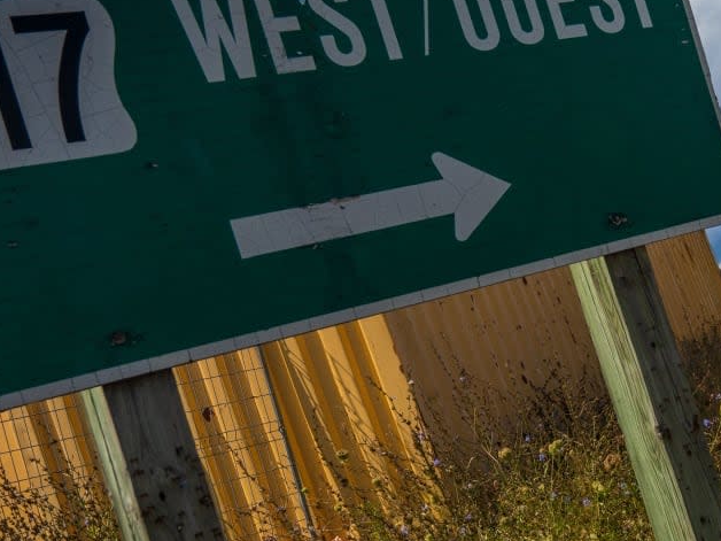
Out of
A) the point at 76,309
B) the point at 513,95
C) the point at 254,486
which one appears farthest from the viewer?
the point at 254,486

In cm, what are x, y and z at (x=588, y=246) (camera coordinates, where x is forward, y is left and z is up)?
(265, -59, 6)

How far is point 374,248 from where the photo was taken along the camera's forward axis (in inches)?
91.3

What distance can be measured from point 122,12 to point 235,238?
53cm

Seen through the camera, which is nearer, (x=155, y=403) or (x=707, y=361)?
(x=155, y=403)

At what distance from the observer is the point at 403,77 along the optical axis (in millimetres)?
2477

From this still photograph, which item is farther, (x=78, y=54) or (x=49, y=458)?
(x=49, y=458)

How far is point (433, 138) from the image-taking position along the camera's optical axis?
2.47 m

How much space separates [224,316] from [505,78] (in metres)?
1.02

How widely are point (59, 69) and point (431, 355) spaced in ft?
20.3

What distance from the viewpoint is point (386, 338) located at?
771 centimetres

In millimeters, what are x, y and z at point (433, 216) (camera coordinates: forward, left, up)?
(2410, -173, 127)

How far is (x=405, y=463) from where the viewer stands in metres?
7.07

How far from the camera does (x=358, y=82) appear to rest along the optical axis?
2.42 metres

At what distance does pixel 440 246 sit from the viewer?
2403 millimetres

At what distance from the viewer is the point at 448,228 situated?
95.4 inches

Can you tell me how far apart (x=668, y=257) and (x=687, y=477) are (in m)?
10.5

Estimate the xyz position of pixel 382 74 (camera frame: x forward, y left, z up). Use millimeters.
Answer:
(2453, -54, 467)

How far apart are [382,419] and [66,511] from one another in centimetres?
328

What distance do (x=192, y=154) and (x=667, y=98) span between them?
1451 mm

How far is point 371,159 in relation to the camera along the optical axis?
2.37m

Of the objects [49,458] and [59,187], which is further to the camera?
[49,458]

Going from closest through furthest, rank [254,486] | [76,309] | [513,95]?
[76,309]
[513,95]
[254,486]
